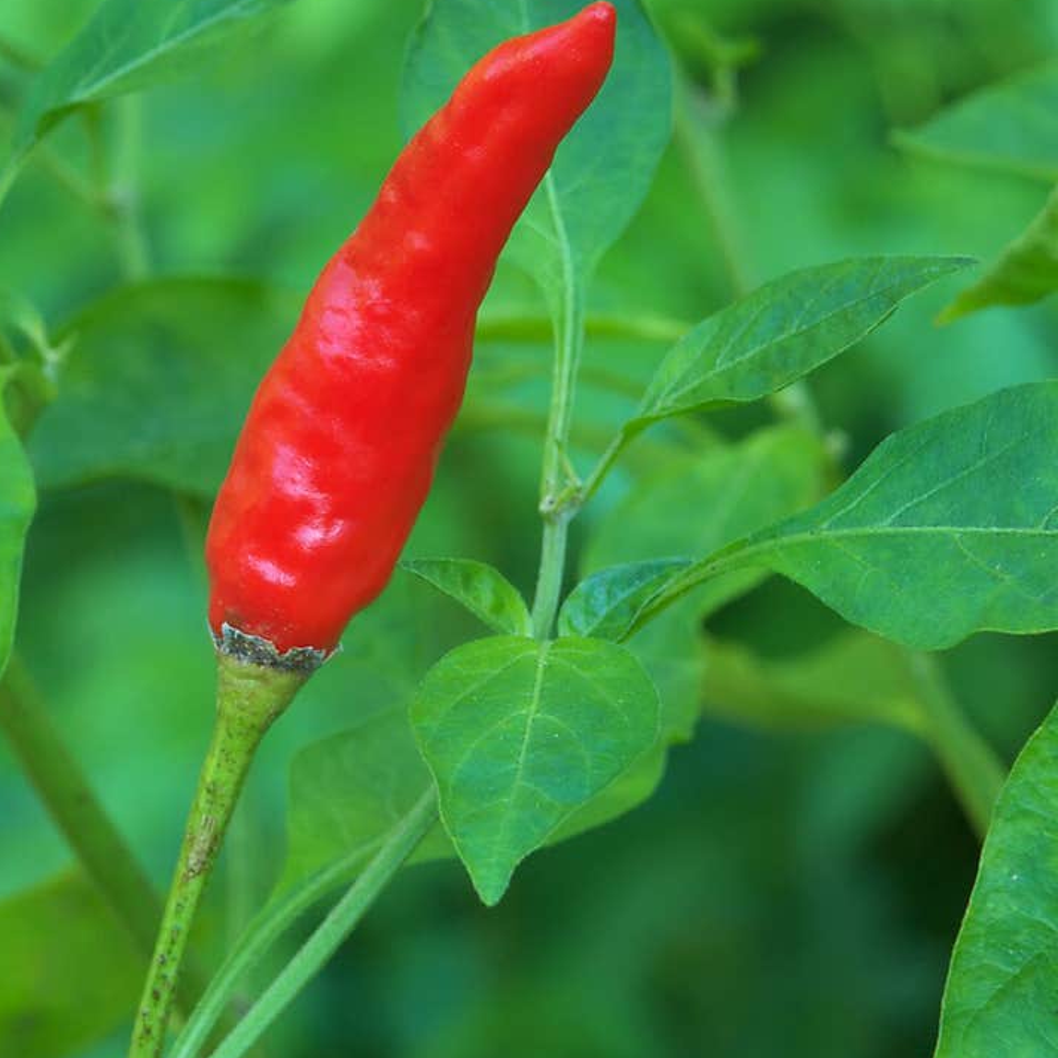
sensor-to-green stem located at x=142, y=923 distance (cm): 24.2
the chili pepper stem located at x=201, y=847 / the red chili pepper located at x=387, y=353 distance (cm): 3.4
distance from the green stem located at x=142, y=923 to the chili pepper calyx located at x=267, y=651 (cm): 3.6
